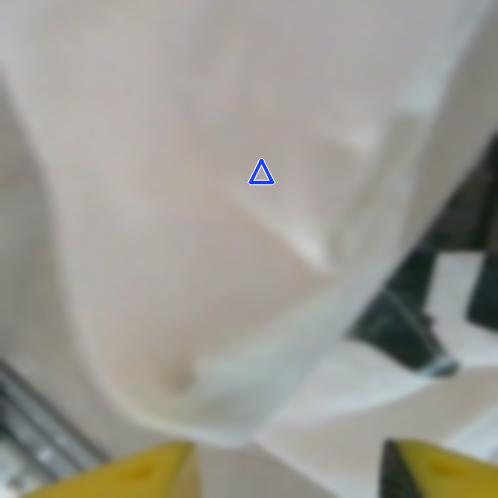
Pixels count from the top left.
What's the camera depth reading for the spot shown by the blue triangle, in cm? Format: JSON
{"estimate_cm": 16.9}

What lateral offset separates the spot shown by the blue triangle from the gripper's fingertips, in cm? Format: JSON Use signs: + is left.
{"left_cm": 0.8}

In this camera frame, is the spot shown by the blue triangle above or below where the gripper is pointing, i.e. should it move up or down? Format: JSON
{"estimate": "up"}

